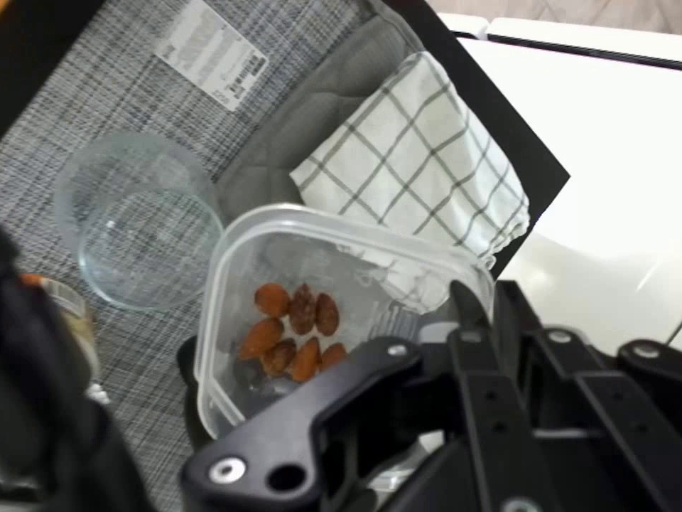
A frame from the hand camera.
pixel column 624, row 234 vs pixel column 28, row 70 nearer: Pixel column 28, row 70.
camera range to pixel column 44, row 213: 0.35 metres.
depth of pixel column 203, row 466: 0.09 metres.
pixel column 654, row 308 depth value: 0.52 metres.
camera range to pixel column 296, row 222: 0.19 metres.
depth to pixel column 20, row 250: 0.35 metres.
